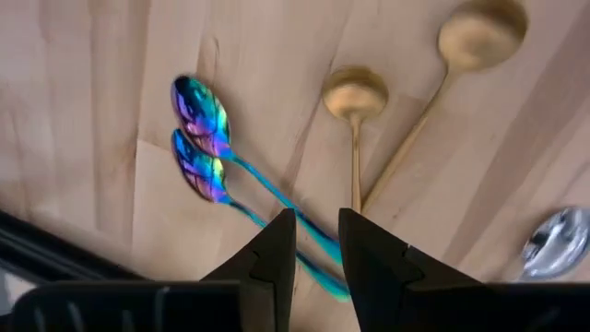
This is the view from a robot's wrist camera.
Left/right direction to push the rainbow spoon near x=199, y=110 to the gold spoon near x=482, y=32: right.
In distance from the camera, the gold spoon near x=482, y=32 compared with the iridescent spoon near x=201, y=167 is closer.
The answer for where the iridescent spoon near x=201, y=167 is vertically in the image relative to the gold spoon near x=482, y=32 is down.
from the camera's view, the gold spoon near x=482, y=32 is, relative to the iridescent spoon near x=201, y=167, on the right.
